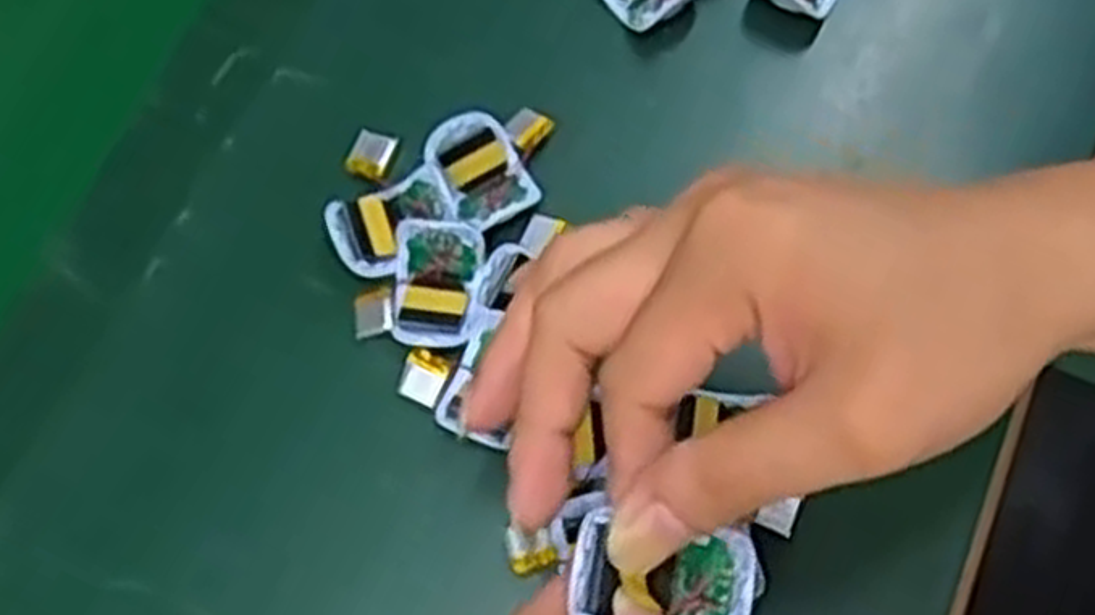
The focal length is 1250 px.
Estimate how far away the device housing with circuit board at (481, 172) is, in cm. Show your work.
Edge pixels: (449, 117), (510, 222)
True span ~ 4.3 cm
Span in the image = sqrt((510 - 449)**2 + (222 - 117)**2) = 121 px
Depth = focal length * true span / span in the image = 1250 * 4.3 / 121 = 44.4 cm
